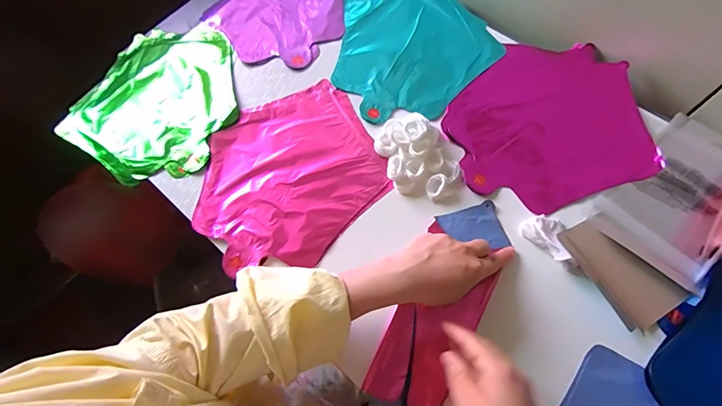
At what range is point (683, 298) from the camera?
0.40m

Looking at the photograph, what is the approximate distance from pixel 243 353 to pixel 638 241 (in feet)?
1.41

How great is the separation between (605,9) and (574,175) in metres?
0.33

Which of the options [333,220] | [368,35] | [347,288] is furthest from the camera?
[368,35]

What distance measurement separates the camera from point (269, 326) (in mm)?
327

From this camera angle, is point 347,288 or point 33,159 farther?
point 33,159

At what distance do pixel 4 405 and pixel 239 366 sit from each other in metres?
0.15

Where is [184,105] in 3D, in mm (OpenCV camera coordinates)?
(-251, -139, 542)

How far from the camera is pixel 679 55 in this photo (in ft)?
1.84

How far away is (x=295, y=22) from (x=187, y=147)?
0.839ft

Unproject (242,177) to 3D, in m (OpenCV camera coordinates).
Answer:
(-0.152, -0.033, 0.486)

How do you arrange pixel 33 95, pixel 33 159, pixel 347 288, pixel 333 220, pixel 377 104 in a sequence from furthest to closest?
pixel 33 159
pixel 33 95
pixel 377 104
pixel 333 220
pixel 347 288

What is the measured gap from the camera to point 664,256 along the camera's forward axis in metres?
0.41

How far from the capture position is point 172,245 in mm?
1005

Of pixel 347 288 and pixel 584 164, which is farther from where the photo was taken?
pixel 584 164

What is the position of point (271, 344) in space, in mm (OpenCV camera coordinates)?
(-76, 120, 323)

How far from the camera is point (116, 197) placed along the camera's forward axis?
0.92 metres

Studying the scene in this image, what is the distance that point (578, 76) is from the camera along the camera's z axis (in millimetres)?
509

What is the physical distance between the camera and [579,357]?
382 millimetres

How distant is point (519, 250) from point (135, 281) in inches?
38.71

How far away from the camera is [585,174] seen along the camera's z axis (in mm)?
456

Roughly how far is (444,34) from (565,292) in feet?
1.27

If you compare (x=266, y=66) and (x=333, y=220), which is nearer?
(x=333, y=220)
